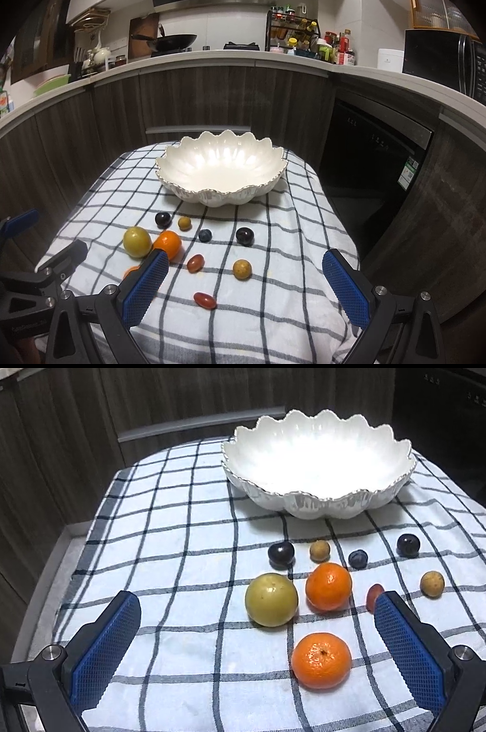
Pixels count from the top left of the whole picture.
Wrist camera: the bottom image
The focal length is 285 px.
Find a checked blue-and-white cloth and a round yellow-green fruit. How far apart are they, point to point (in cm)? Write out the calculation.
Checked blue-and-white cloth: pixel (187, 716), depth ~ 17.8 cm
Round yellow-green fruit: pixel (271, 599), depth ~ 22.8 cm
Gap in the image plane ~ 11.2 cm
Depth gap = 22.8 - 17.8 = 5.0 cm
Total distance = sqrt(gap in the image plane**2 + depth gap**2) = sqrt(11.2**2 + 5.0**2) = 12.3 cm
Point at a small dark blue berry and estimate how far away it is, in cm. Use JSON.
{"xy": [358, 559], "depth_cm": 28.9}
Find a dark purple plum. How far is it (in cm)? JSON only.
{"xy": [282, 554], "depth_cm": 29.7}
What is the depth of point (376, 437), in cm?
44.4
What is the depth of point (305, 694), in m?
0.187
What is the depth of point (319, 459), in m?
0.483
